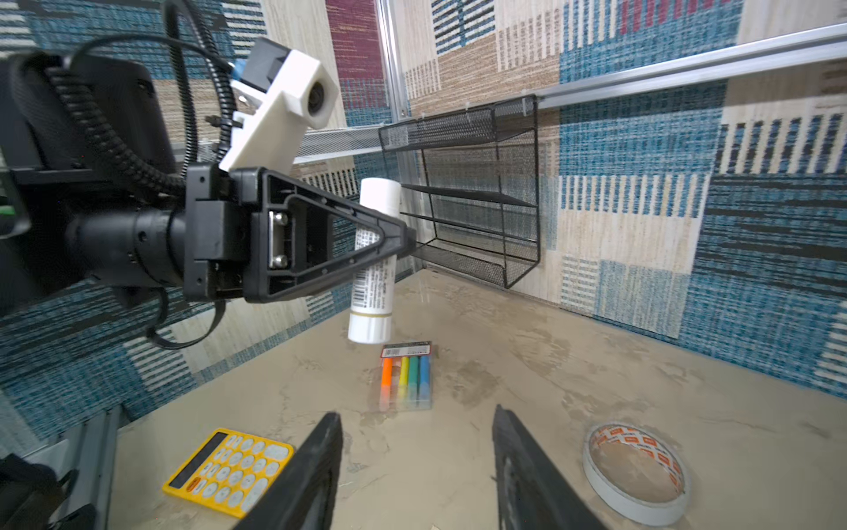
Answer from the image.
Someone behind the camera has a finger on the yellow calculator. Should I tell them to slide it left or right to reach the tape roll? right
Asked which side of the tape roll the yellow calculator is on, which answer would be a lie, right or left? right
